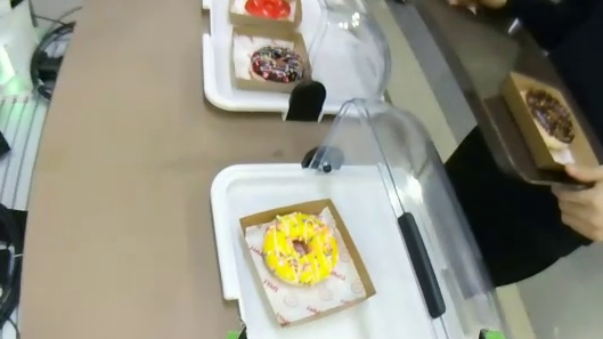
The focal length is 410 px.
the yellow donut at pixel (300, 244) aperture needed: 9.1 cm
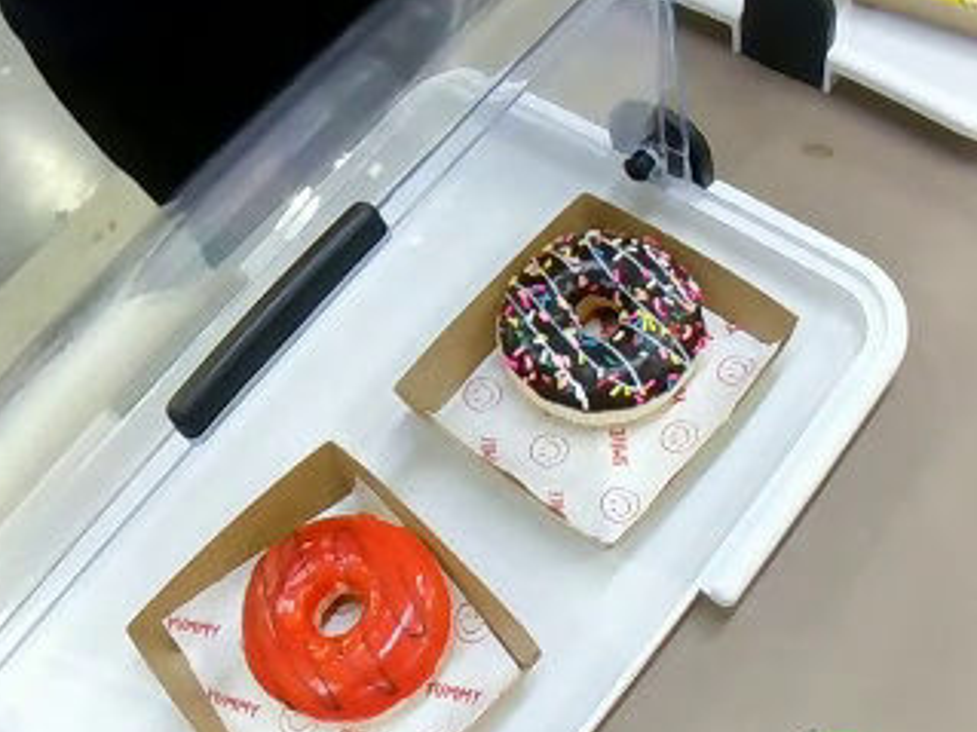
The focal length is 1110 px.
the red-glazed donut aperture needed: 8.9 cm
